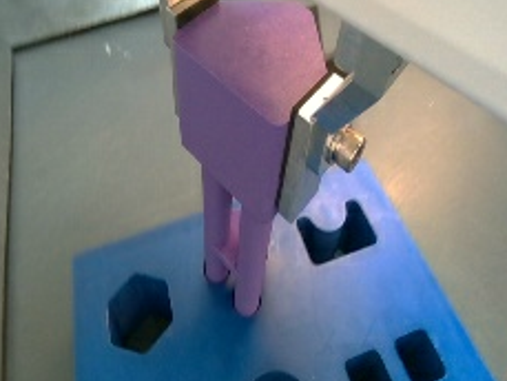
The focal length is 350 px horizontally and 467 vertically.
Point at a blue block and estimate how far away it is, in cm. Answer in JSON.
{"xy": [359, 342], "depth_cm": 20.5}
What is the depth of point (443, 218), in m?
0.304
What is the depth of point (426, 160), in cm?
33.6
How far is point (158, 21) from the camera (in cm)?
46.5
